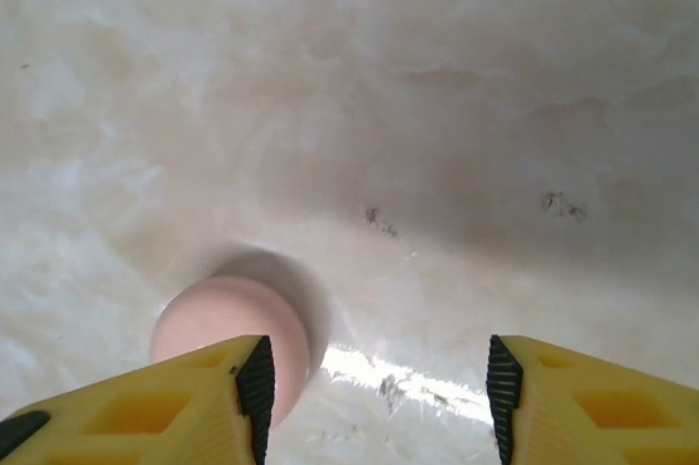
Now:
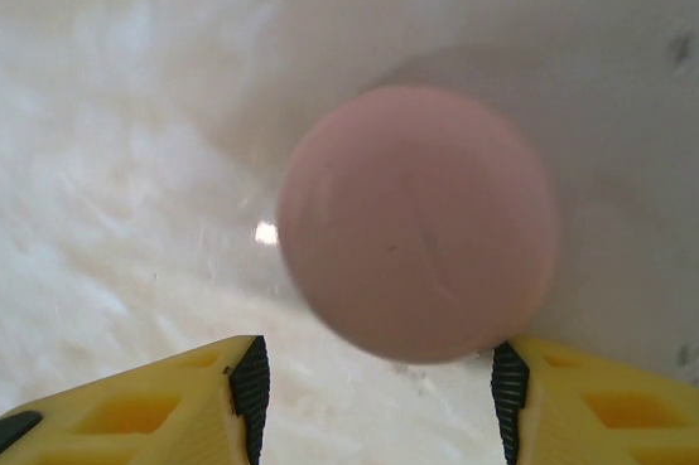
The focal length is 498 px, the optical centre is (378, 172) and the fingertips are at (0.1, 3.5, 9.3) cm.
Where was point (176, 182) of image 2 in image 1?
[85, 272]
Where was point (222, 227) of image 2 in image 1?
[114, 304]
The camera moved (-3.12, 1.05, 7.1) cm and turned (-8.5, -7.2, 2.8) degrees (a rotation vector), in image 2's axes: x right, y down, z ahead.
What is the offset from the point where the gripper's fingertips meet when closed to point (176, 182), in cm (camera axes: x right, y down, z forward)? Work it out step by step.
In image 1: (85, 272)
Lens distortion: small, but the point shifts too little to triangulate reliably
Depth by eye ≈ 11.4 cm
Right of the camera = (x - centre x) * depth / focal length = (176 - 378) * 11.4 / 498 = -4.6 cm
Down from the camera = (y - centre y) * depth / focal length = (182 - 172) * 11.4 / 498 = 0.2 cm
From the fingertips = (right, down, depth) - fingertips = (-4.6, 0.2, 11.4) - (0.1, 3.5, 9.3) = (-4.7, -3.3, 2.1) cm
Between the fingers? no
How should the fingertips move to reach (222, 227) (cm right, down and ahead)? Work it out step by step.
In image 1: (114, 304)
Lens distortion: small, but the point shifts too little to triangulate reliably
Depth by eye ≈ 11.3 cm
Right of the camera = (x - centre x) * depth / focal length = (222 - 378) * 11.3 / 498 = -3.5 cm
Down from the camera = (y - centre y) * depth / focal length = (227 - 172) * 11.3 / 498 = 1.2 cm
From the fingertips = (right, down, depth) - fingertips = (-3.5, 1.2, 11.3) - (0.1, 3.5, 9.3) = (-3.6, -2.3, 2.0) cm
Between the fingers? no
